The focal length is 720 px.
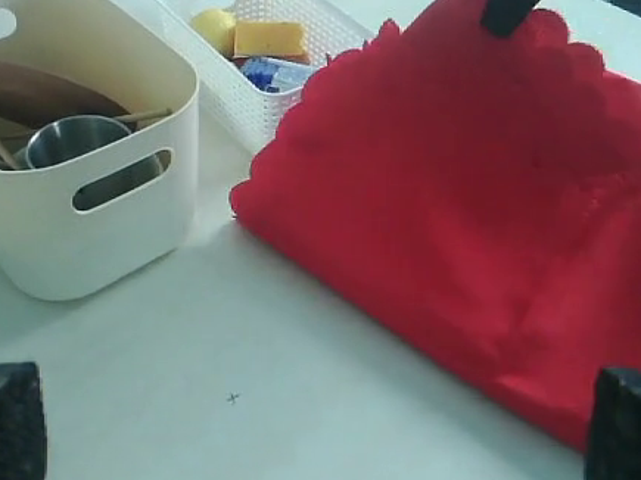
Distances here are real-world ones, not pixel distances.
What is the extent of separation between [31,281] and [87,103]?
0.146 metres

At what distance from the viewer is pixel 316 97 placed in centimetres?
56.2

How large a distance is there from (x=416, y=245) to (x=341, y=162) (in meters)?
0.087

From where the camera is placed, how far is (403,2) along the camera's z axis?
2.976 feet

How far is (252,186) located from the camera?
1.929 ft

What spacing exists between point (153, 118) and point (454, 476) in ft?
1.143

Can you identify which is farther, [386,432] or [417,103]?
[417,103]

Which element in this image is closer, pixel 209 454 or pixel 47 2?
pixel 209 454

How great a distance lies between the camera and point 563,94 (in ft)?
1.694

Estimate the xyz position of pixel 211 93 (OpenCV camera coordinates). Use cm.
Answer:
(-10.6, -14.2, 69.8)

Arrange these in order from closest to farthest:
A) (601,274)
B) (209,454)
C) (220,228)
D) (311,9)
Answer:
(209,454) < (601,274) < (220,228) < (311,9)

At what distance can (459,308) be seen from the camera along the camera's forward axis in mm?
518

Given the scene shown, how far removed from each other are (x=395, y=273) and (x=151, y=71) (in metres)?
0.253

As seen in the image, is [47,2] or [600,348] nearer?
[600,348]

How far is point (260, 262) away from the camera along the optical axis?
1.931ft

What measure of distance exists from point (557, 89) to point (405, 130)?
11.1 cm

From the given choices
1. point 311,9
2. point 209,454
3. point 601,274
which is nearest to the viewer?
point 209,454

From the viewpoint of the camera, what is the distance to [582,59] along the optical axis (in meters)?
0.503

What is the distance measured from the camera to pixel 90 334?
53.0cm

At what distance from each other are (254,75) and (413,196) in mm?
244

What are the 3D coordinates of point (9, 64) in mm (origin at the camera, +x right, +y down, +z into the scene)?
(-236, -134, 552)

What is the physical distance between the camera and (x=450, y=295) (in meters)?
0.523

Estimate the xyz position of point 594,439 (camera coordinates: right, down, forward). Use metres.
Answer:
(0.045, 0.032, 0.120)
